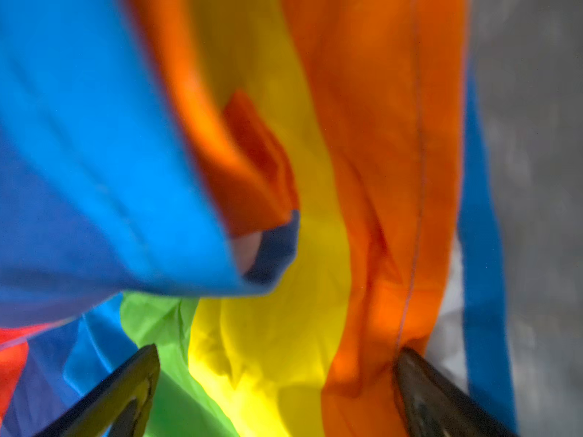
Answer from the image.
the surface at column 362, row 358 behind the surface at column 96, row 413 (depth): 3.7 cm
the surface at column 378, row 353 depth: 9.7 cm
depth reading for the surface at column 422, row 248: 8.7 cm
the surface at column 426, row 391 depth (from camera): 8.1 cm
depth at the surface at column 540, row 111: 7.2 cm
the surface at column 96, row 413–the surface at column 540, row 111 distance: 14.2 cm
